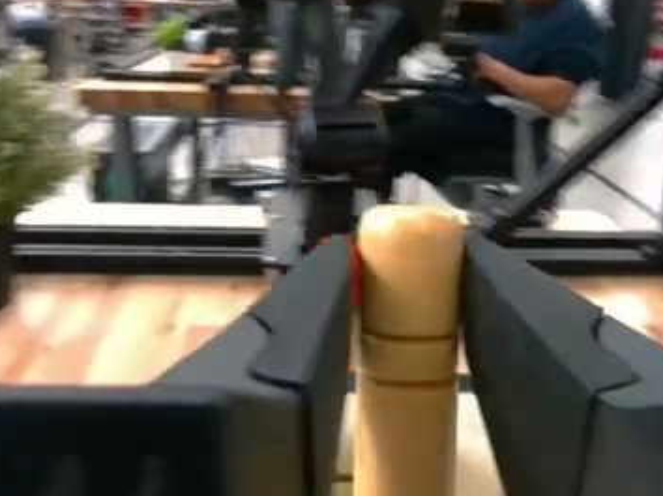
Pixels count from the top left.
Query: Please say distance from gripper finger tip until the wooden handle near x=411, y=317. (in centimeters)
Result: 1.5cm
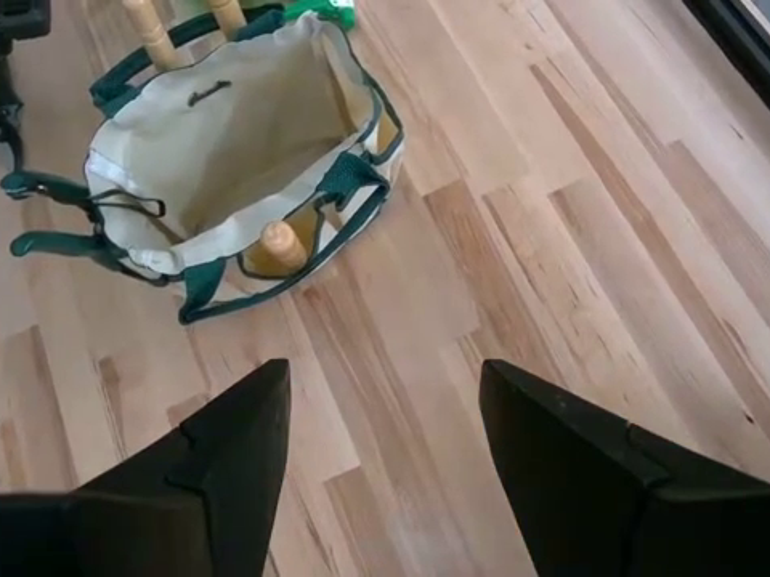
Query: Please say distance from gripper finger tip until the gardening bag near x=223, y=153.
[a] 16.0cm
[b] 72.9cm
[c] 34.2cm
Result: [c]
